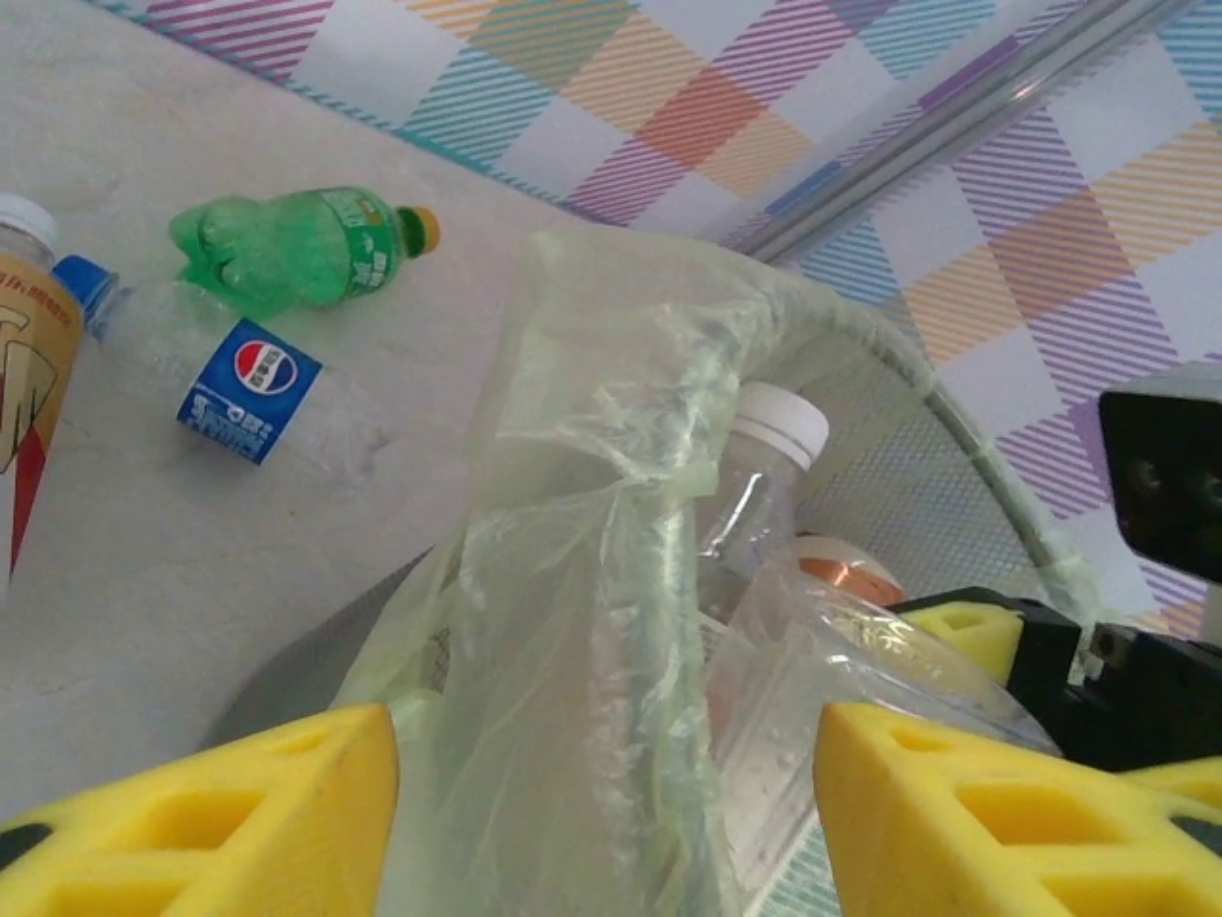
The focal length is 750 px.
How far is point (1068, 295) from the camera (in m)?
0.653
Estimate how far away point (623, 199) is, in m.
0.724
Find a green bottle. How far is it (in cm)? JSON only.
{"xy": [306, 245], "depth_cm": 38.3}
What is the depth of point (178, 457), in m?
0.350
